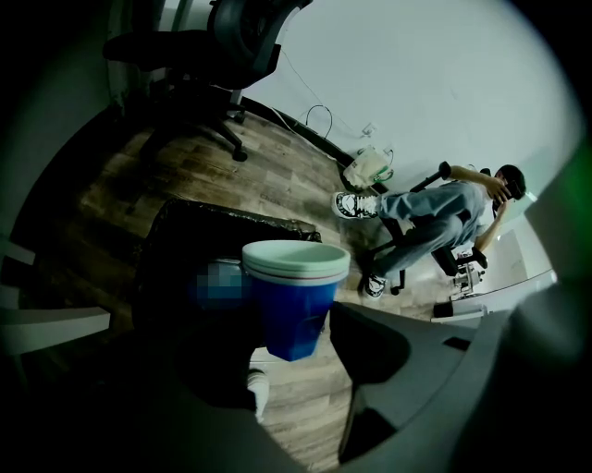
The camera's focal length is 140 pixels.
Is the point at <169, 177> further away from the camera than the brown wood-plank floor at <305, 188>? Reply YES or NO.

NO

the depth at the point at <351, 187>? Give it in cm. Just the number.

96.4

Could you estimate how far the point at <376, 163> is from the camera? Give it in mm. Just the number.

786

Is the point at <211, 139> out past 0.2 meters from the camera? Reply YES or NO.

YES

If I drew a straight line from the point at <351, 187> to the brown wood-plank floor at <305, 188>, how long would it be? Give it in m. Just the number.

0.431

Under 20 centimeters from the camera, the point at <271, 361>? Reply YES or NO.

NO

